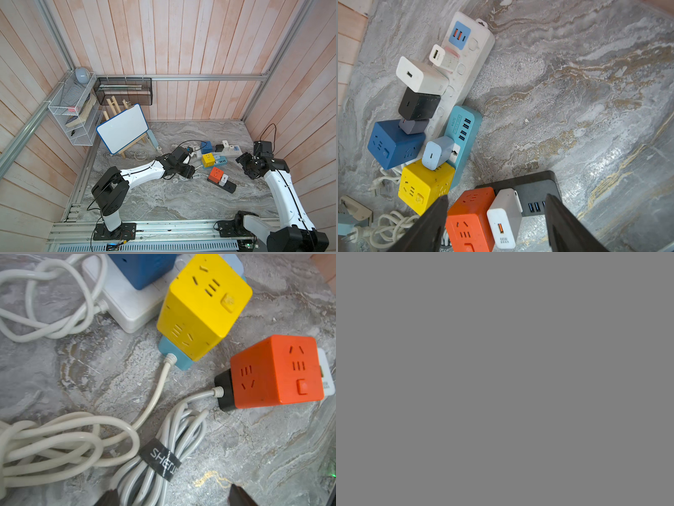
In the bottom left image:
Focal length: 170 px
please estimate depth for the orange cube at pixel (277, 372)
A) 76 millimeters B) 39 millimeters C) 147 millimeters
C
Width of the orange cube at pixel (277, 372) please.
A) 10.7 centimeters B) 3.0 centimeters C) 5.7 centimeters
C
